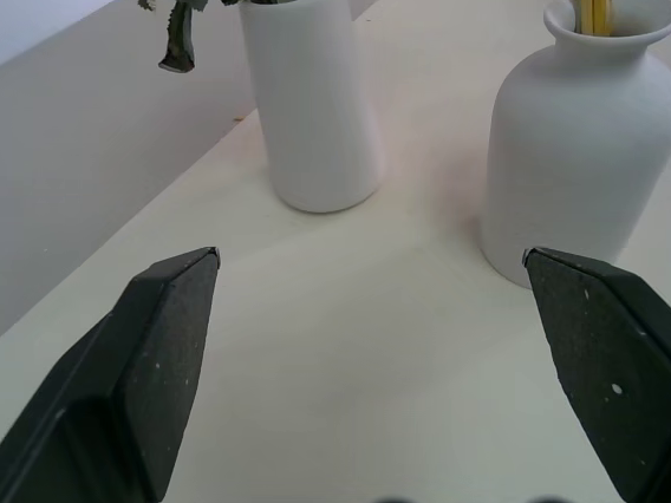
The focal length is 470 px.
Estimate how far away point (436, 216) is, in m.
0.301
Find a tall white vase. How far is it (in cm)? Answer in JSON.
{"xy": [587, 119], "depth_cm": 17.8}
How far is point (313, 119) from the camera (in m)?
0.264
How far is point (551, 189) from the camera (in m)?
0.201
